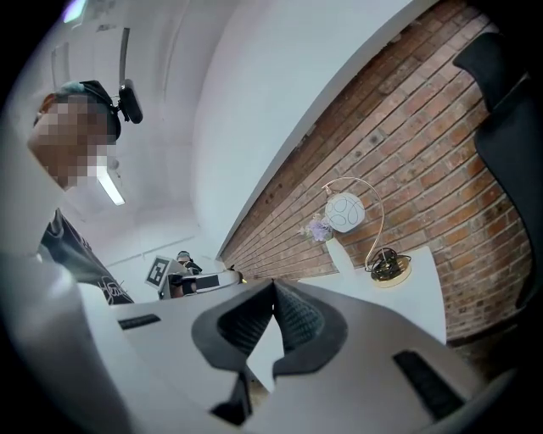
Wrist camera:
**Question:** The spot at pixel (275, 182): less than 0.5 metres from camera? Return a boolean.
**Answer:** false

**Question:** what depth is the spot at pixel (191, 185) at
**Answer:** 2.54 metres

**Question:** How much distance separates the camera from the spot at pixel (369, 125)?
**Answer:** 0.37 metres

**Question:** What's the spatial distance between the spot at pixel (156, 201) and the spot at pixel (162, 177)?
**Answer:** 0.79 metres

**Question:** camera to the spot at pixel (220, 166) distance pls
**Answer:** 1.10 metres

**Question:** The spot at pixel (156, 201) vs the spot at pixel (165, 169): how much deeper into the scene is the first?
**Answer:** 0.48 metres

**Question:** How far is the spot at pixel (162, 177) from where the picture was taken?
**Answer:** 2.04 metres

